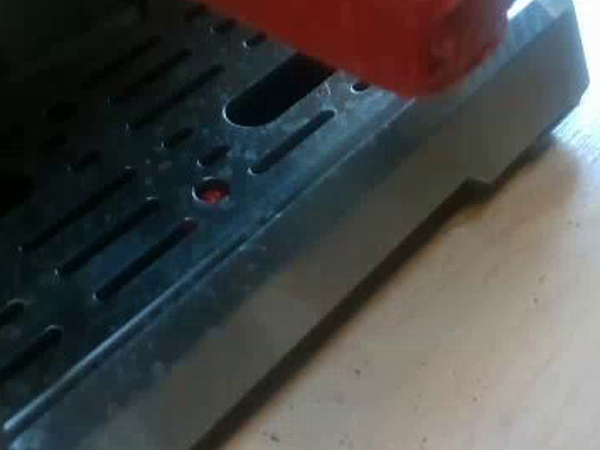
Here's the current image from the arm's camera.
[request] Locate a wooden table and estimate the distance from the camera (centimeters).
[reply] [592, 316], 32.1 centimetres
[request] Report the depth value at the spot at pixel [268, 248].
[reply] about 28.0 centimetres
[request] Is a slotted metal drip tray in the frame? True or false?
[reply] true
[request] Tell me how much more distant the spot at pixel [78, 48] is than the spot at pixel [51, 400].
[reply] about 10.9 centimetres
